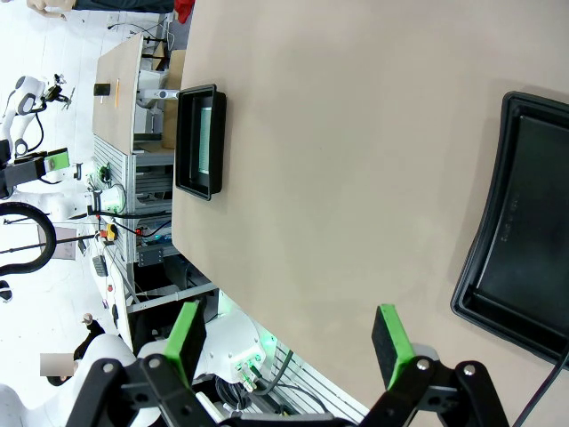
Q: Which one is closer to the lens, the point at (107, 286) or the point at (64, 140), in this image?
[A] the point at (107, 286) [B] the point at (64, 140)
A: A
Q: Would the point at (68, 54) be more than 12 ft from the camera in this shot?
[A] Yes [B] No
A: B
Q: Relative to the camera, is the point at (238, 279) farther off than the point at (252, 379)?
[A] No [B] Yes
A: A
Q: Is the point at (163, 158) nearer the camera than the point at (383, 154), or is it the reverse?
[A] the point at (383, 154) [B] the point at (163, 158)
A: A
